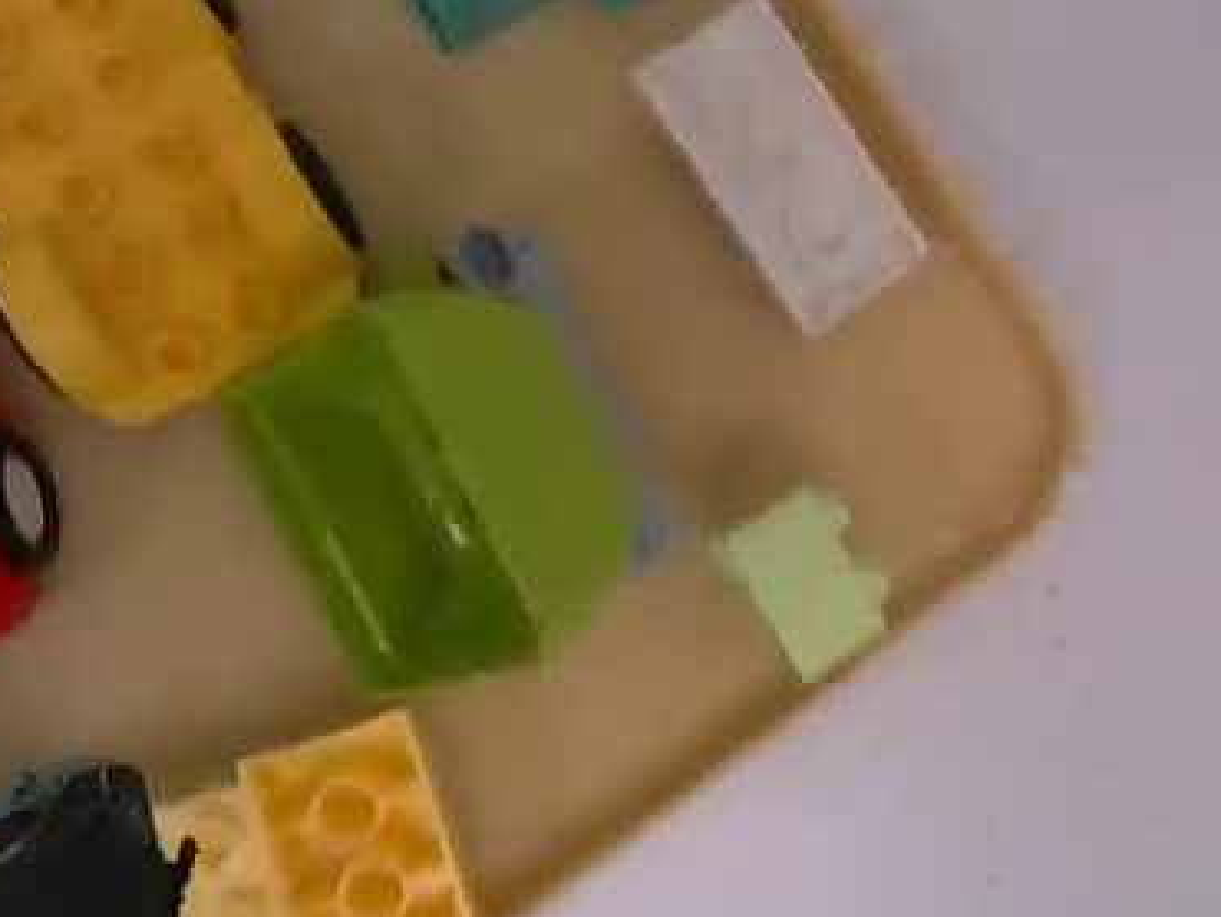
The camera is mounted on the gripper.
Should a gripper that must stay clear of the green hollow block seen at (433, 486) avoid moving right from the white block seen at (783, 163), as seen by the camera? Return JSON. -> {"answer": "no"}
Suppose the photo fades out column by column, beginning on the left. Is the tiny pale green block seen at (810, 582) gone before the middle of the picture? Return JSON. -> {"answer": "no"}
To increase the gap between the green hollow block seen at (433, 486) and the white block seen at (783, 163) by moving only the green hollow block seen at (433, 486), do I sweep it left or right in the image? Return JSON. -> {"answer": "left"}
